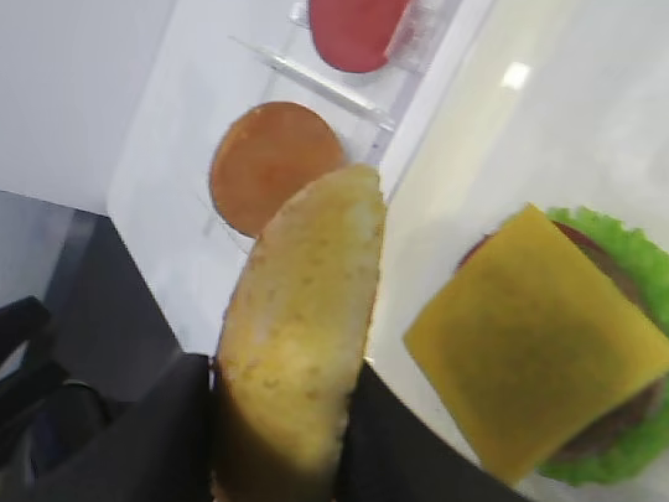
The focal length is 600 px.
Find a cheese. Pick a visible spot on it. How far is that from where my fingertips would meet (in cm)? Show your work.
Where the fingertips would meet: at (277, 385), depth ≈ 12.2 cm
Cheese: at (530, 345), depth ≈ 24.6 cm
Forward = object depth − fingertip depth = 24.6 − 12.2 = 12.4 cm
Right of the fingertips ≈ 10.2 cm
Down from the fingertips ≈ 0.9 cm
Total distance = √(forward² + right² + down²) = √(12.4² + 10.2² + 0.9²) = 16.1 cm
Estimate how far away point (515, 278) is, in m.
0.255
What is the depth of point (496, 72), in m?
0.335
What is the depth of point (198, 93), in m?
0.654
